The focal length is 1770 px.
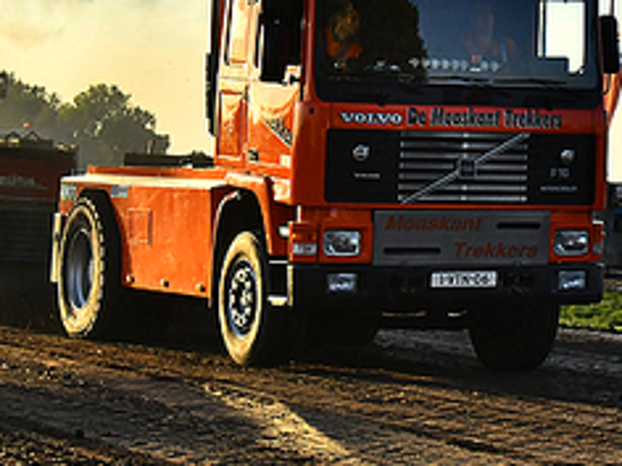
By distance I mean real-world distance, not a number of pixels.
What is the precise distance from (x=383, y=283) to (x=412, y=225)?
0.47 m

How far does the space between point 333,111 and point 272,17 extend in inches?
35.9

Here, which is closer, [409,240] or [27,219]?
[409,240]

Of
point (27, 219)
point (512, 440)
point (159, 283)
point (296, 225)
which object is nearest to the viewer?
point (512, 440)

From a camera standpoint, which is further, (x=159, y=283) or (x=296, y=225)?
(x=159, y=283)

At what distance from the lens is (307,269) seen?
12.9 metres

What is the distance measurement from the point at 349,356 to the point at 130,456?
5.95 m

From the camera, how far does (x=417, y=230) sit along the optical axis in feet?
42.8

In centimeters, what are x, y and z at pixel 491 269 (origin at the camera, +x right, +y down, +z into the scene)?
(134, 28, 1315)

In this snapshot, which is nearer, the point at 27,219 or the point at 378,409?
the point at 378,409

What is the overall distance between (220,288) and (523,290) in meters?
2.52

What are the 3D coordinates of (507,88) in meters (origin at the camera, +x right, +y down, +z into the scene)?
(1.45, -1.07, 13.09)

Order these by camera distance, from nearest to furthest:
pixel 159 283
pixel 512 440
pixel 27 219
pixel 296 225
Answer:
pixel 512 440, pixel 296 225, pixel 159 283, pixel 27 219

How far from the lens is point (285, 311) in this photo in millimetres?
13549

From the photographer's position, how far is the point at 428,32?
1305 cm

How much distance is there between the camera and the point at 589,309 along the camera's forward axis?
22.8m

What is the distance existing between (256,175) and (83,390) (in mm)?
2188

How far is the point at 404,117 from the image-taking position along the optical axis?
509 inches

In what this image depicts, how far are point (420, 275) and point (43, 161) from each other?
7.64 metres

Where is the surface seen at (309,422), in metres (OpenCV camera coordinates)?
(0.00, 1.14, 10.82)

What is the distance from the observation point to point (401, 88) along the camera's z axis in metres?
12.9

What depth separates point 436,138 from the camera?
12946mm

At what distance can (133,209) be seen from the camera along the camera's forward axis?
630 inches
